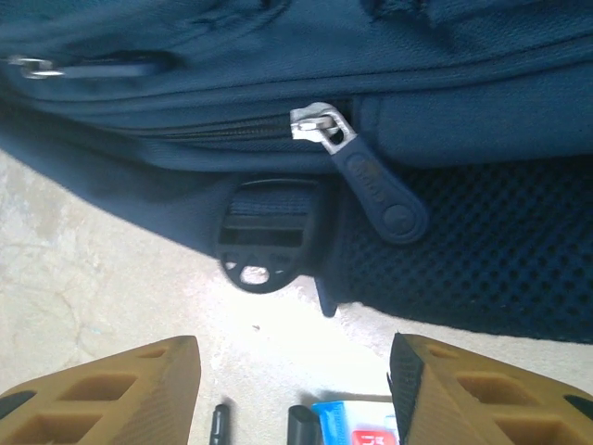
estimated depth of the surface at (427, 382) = 3 inches
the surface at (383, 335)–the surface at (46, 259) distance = 9 inches
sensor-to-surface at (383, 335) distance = 6 inches
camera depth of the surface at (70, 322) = 10 inches
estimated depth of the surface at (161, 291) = 8 inches
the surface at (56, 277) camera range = 10 inches
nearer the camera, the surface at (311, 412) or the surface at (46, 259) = the surface at (311, 412)
